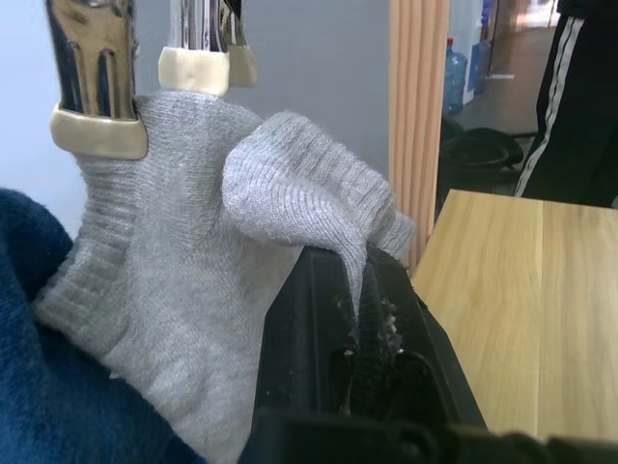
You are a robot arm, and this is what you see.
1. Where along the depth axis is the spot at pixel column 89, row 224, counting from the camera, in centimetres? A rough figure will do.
11 centimetres.
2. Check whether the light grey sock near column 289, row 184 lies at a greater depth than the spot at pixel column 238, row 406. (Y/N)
N
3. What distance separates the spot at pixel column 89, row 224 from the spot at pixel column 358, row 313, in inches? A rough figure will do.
~3 inches
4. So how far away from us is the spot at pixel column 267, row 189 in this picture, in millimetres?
The camera is 87 millimetres from the spot at pixel column 267, row 189.
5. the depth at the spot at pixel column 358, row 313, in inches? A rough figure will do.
I'd estimate 3 inches.
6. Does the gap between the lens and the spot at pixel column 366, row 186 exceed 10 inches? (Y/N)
N
